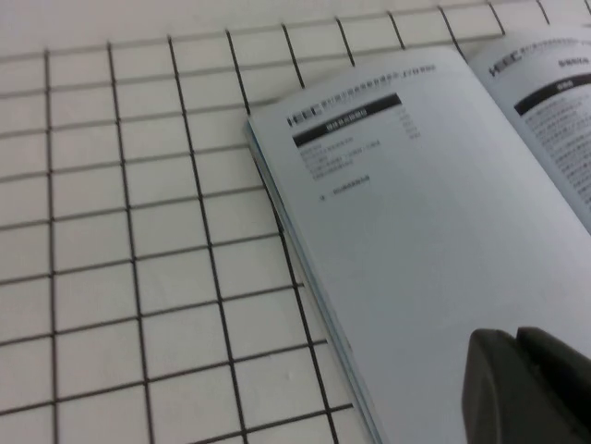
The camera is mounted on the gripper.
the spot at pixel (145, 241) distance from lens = 39 centimeters
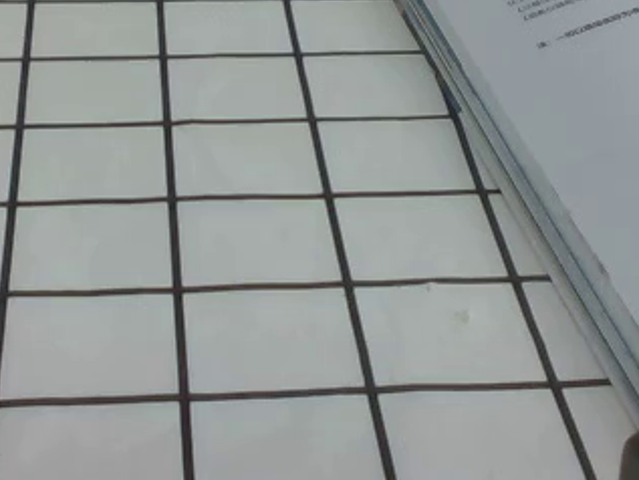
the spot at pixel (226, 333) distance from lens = 34 centimeters
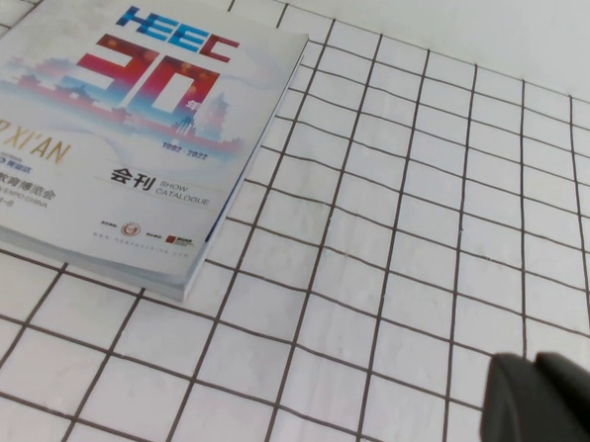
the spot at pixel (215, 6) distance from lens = 54 centimeters
